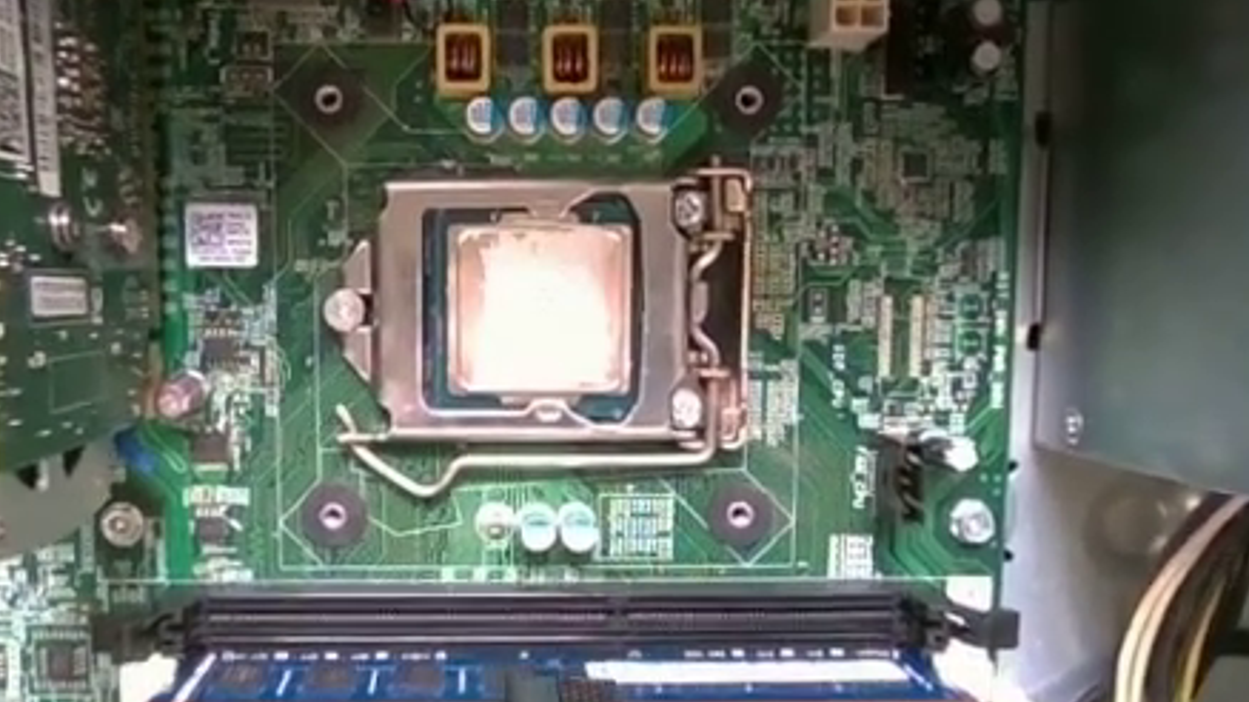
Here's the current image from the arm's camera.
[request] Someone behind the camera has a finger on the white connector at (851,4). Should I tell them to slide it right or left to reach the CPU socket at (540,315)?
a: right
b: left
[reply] b
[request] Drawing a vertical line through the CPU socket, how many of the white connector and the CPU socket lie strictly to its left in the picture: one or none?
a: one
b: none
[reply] b
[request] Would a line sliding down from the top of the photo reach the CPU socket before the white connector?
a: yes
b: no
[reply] b
